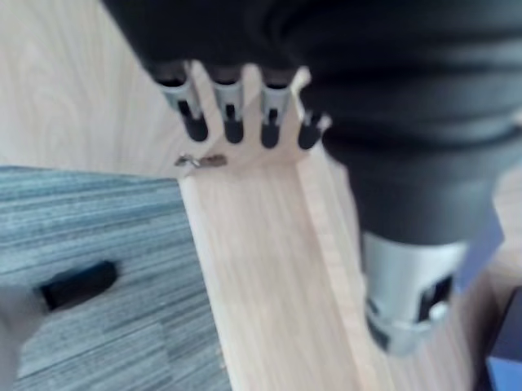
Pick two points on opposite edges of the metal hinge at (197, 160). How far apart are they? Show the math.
True size: about 10.2 cm
Edges: (176, 160), (227, 162)
Size in pixels = sqrt((227 - 176)^2 + (162 - 160)^2) = 51 px
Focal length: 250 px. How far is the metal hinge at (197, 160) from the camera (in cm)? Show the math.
Distance = focal length * true size / size in pixels = 250 * 10.2 / 51 = 50.0 cm
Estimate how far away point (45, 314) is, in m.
0.439
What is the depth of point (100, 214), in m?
0.527
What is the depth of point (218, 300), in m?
0.566
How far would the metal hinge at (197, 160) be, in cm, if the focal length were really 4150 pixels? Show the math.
Distance = focal length * true size / size in pixels = 4150 * 10.2 / 51 = 830.0 cm
